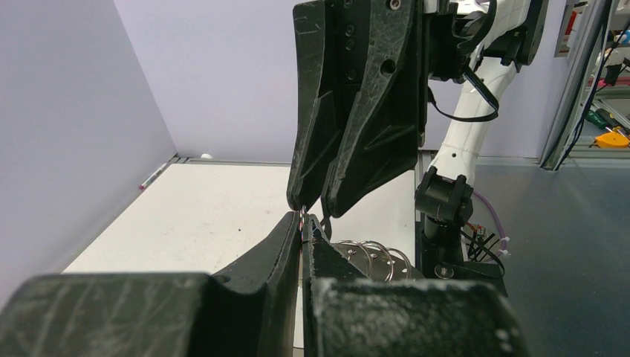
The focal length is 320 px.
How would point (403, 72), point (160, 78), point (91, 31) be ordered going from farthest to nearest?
1. point (160, 78)
2. point (91, 31)
3. point (403, 72)

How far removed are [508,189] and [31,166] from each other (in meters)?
0.991

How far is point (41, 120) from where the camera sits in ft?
2.127

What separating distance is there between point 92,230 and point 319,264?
87.6 centimetres

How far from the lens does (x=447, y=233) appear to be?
1.815ft

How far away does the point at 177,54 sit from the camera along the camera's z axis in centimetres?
84.6

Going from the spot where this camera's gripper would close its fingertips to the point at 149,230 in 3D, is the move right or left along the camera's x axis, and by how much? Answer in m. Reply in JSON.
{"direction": "left", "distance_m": 0.370}

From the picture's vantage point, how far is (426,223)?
1.872ft

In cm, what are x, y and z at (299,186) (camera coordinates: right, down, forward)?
(-0.7, 0.2, 16.7)

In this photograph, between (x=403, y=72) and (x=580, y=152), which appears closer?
(x=403, y=72)

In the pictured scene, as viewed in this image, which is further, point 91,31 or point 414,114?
point 91,31

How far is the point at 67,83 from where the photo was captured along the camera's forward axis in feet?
2.278

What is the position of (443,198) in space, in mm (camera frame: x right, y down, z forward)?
(202, 25, 499)

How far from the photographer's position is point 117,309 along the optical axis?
32 millimetres

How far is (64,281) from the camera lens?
1.32 inches

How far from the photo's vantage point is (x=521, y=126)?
2.400 ft

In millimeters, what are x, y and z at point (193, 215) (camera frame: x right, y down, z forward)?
(-283, 77, 759)

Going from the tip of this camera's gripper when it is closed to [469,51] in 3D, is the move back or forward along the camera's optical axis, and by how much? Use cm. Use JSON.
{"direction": "forward", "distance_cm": 12.5}

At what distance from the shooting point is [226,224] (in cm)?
71.8

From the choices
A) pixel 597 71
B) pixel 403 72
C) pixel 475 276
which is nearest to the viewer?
pixel 403 72

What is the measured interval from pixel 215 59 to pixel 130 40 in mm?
245

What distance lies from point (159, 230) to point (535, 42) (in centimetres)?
78.4

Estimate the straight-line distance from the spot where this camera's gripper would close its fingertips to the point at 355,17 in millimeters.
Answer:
120

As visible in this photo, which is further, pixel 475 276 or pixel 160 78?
pixel 160 78

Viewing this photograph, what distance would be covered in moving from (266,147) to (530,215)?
0.670 m

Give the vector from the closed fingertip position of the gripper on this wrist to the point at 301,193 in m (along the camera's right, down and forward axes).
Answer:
(-0.001, -0.011, 0.018)

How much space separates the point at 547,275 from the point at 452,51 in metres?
0.446
